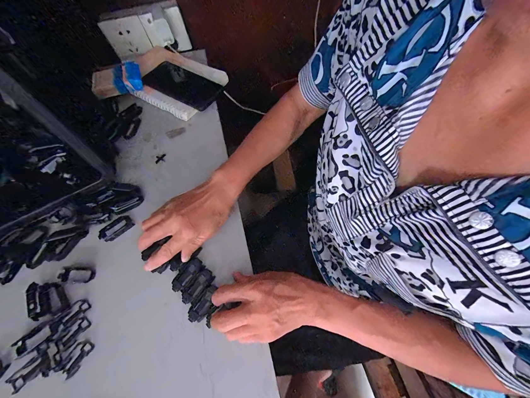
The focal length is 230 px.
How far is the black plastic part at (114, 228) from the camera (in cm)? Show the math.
Edges: (99, 239), (131, 217)
Actual size across the view: about 5.9 cm
Apparent size = sqrt((131 - 99)^2 + (239 - 217)^2) = 39 px
Depth = focal length * actual size / apparent size = 230 * 5.9 / 39 = 34.8 cm
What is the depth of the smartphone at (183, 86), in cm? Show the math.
Edges: (152, 70), (215, 101)
Actual size across the view: about 14.8 cm
Apparent size = sqrt((215 - 152)^2 + (101 - 70)^2) = 70 px
Depth = focal length * actual size / apparent size = 230 * 14.8 / 70 = 48.6 cm
